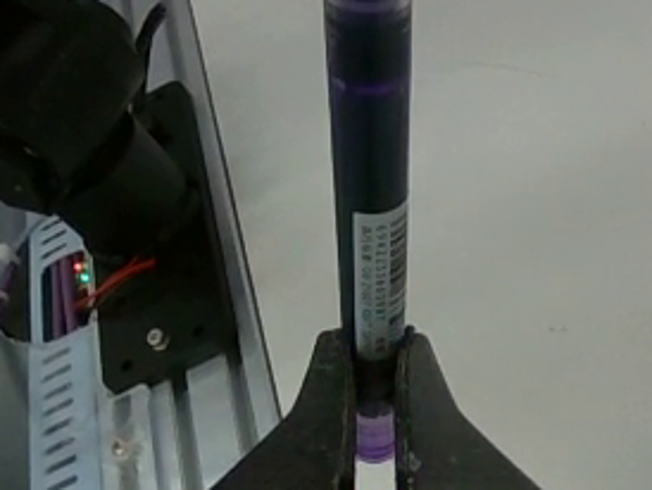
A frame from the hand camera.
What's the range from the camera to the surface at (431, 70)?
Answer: 0.495 metres
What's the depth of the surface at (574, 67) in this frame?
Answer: 0.453 metres
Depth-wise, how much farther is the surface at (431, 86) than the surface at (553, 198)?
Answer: 0.072 metres
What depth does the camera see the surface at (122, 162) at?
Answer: 0.454 metres
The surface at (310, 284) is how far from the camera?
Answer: 0.450 metres
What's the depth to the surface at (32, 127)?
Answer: 0.398 metres
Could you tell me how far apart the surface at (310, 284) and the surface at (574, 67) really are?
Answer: 0.168 metres
